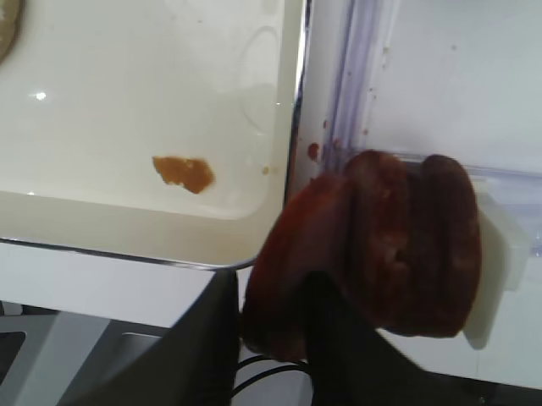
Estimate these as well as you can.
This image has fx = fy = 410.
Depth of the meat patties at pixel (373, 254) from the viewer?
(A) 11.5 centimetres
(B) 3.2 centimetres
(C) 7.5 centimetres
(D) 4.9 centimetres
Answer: A
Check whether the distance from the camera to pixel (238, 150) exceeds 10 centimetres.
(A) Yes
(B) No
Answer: A
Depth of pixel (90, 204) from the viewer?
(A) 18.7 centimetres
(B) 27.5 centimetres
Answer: A
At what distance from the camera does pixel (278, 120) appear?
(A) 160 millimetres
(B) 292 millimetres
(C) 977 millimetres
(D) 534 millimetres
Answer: A
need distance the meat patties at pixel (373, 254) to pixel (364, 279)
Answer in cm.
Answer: 0.8 centimetres.
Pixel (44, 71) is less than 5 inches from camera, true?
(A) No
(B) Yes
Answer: A
